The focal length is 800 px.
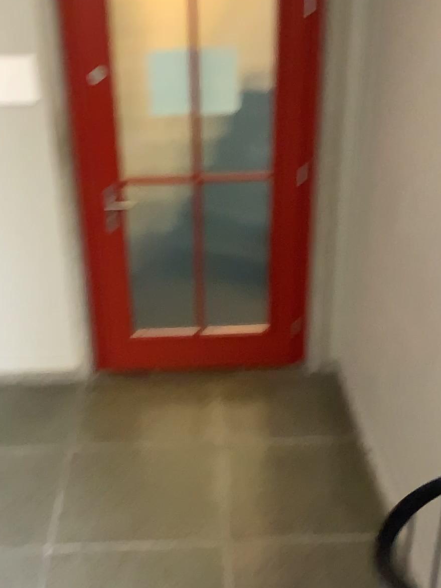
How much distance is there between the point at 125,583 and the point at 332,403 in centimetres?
159

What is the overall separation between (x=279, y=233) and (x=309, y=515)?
1.46 meters

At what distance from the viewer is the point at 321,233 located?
163 inches

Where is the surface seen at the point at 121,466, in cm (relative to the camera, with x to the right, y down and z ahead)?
(-46, 81, 369)

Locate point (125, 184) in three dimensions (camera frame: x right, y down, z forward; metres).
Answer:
(-0.47, -0.54, 4.01)

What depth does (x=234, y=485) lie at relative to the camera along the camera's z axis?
356 cm

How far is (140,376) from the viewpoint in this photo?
174 inches

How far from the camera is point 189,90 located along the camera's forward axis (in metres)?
3.84

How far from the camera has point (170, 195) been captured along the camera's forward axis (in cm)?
405

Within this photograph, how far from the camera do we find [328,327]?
424cm

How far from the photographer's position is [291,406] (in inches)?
164

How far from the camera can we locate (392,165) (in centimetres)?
311

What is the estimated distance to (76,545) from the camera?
3.21 meters

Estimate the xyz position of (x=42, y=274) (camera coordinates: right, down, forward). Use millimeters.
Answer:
(-922, -98, 4128)
